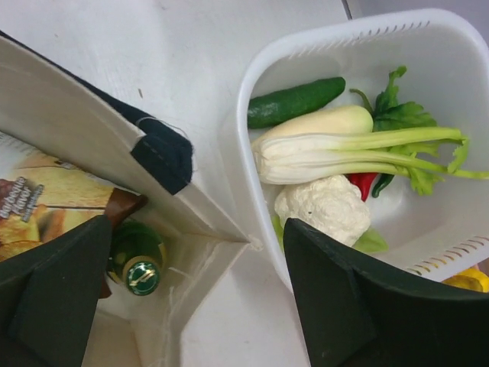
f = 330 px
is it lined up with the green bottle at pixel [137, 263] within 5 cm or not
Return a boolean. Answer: False
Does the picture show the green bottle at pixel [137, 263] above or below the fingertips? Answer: Below
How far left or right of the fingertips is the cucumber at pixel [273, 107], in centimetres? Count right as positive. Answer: 9.7
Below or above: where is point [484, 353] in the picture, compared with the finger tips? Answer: Below
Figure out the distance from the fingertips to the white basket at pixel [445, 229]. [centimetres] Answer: 42.3
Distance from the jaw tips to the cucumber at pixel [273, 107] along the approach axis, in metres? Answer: 0.275
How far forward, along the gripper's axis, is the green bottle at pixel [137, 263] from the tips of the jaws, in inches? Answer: 1.1
